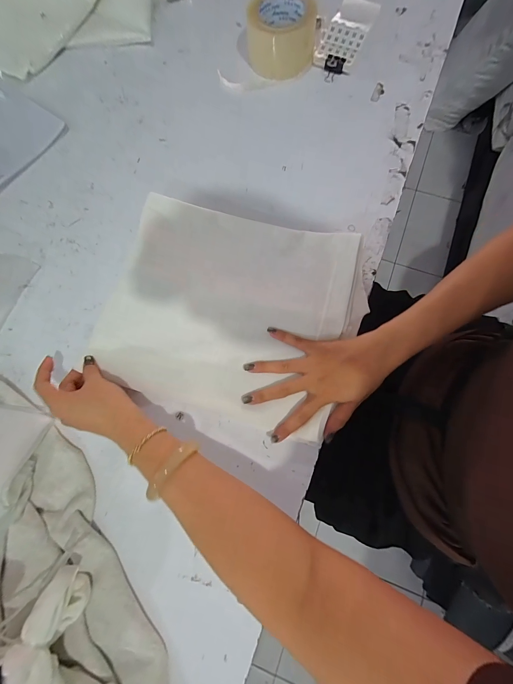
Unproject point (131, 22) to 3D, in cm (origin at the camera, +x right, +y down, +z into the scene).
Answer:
(-22.8, -58.4, 51.4)

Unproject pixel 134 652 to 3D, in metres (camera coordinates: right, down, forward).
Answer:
(-0.135, 0.341, 0.309)

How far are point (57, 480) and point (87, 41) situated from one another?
0.74m

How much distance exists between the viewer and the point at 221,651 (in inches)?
12.42

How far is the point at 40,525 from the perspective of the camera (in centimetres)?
33.5

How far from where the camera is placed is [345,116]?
46.9 cm

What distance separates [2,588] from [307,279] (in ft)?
1.65

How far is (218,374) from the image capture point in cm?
37.0

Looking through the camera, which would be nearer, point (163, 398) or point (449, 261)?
point (163, 398)

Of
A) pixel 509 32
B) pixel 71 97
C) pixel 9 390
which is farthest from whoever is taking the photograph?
pixel 509 32

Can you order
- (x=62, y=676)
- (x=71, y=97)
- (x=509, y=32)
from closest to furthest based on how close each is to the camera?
(x=62, y=676) < (x=71, y=97) < (x=509, y=32)

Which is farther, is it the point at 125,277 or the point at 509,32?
the point at 509,32

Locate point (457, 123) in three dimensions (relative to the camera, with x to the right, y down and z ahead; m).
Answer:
(0.961, -1.042, 1.344)

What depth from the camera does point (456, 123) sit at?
4.399ft

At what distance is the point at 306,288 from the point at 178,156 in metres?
0.31

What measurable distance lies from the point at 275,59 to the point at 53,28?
404 millimetres

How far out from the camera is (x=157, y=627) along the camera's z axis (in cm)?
31.9

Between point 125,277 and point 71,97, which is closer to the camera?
point 125,277

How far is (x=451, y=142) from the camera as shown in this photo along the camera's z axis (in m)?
1.34

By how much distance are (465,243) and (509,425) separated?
123.6 cm

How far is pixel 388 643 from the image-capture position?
0.563ft

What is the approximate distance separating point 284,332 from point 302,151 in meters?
0.31

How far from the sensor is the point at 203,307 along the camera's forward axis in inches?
14.66
